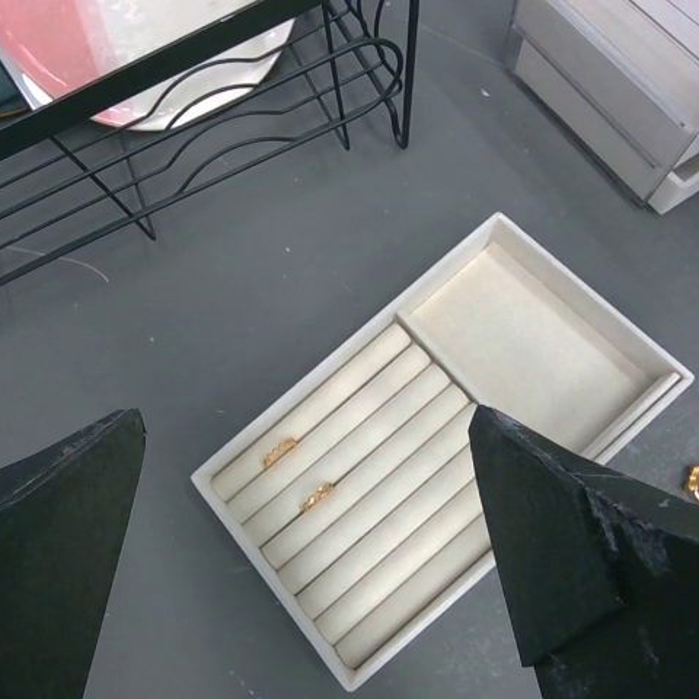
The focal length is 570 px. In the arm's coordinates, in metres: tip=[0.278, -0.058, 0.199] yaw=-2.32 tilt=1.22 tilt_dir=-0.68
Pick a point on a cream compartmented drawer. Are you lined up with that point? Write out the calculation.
Cream compartmented drawer: pixel (342, 491)
Going straight down, the gripper lands at: (367, 490)
Gap right in the picture ≈ -0.013 m
Gap up in the picture ≈ 0.000 m
Picture right, in the arm's axes = (cos(yaw), sin(yaw)) = (cos(-2.32), sin(-2.32)) = (-0.681, -0.732)
Picture up, in the arm's axes = (-sin(yaw), cos(yaw)) = (0.732, -0.681)
Move = gap right * picture right + gap up * picture up = -0.013 * (-0.681, -0.732) + 0.000 * (0.732, -0.681) = (0.009, 0.010) m
Goal = tip + move = (0.278, -0.058) + (0.009, 0.010) = (0.287, -0.048) m
Length of the move = sqrt(0.009^2 + 0.010^2) = 0.013 m
Lined up (within 0.02 m)? 0.013 < 0.02, so yes
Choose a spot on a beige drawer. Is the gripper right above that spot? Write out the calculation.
Beige drawer: pixel (650, 88)
Going straight down, the gripper lands at: (367, 490)
Gap right in the picture ≈ 0.154 m
Gap up in the picture ≈ 0.187 m
Picture right, in the arm's axes = (cos(yaw), sin(yaw)) = (cos(-2.32), sin(-2.32)) = (-0.681, -0.732)
Picture up, in the arm's axes = (-sin(yaw), cos(yaw)) = (0.732, -0.681)
Move = gap right * picture right + gap up * picture up = 0.154 * (-0.681, -0.732) + 0.187 * (0.732, -0.681) = (0.032, -0.240) m
Goal = tip + move = (0.278, -0.058) + (0.032, -0.240) = (0.310, -0.298) m
Length of the move = sqrt(0.032^2 + (-0.240)^2) = 0.242 m
Lined up (within 0.02 m)? 0.242 >= 0.02, so no
